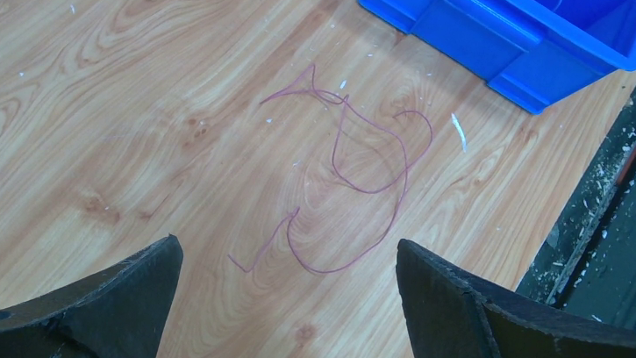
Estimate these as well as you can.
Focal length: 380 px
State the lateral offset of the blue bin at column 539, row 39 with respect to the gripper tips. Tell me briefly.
Estimate: 17.5 centimetres right.
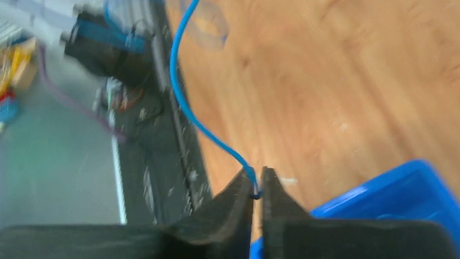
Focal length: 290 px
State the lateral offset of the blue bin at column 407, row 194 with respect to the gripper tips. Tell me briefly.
Estimate: 15.1 centimetres right.
